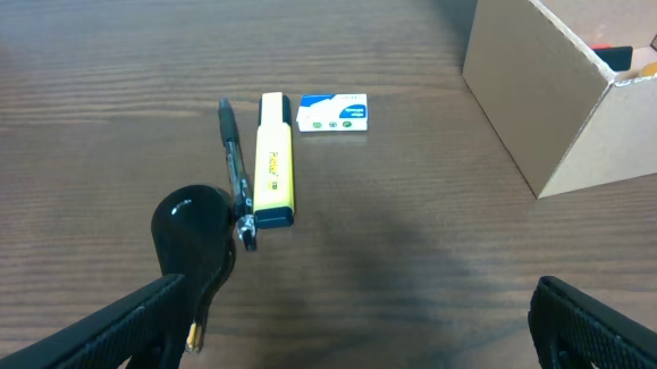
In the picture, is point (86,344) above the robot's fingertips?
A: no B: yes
A: no

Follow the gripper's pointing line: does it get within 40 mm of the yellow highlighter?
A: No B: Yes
A: No

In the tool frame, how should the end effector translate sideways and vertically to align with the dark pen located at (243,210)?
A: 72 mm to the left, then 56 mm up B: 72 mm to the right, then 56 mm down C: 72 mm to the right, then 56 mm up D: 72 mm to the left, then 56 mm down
D: 72 mm to the left, then 56 mm down

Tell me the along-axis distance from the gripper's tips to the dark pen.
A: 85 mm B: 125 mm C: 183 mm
B: 125 mm

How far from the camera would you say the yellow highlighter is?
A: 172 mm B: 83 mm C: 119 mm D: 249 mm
D: 249 mm

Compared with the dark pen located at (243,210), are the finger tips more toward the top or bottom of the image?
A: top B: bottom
B: bottom

